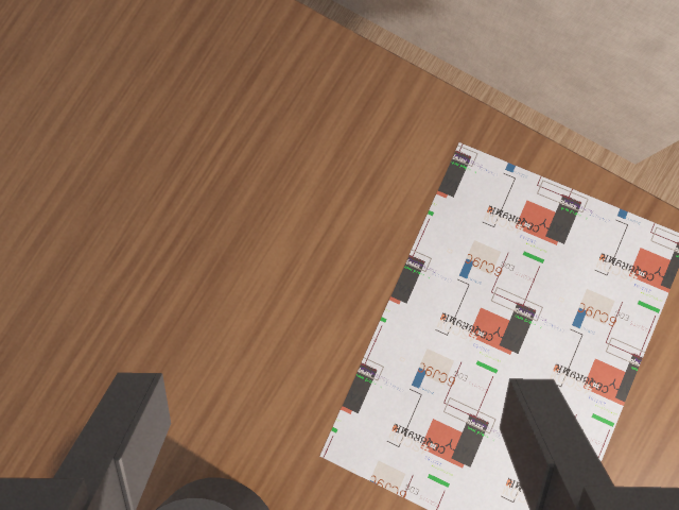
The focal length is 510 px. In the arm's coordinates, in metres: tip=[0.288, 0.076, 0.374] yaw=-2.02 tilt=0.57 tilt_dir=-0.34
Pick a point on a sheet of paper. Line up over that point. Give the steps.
Sheet of paper: pixel (494, 319)
Spot straight below the gripper: (359, 342)
Gap right in the picture ~ 0.115 m
Gap up in the picture ~ 0.021 m
Picture right, in the arm's axes = (cos(yaw), sin(yaw)) = (cos(-2.02), sin(-2.02)) = (-0.434, -0.901)
Picture up, in the arm's axes = (-sin(yaw), cos(yaw)) = (0.901, -0.434)
Move = gap right * picture right + gap up * picture up = 0.115 * (-0.434, -0.901) + 0.021 * (0.901, -0.434) = (-0.031, -0.113) m
New position = tip + move = (0.288, 0.076) + (-0.031, -0.113) = (0.257, -0.037) m
Length of the move = sqrt((-0.031)**2 + (-0.113)**2) = 0.117 m
Lined up to begin with (within 0.02 m)? 0.117 >= 0.02, so no
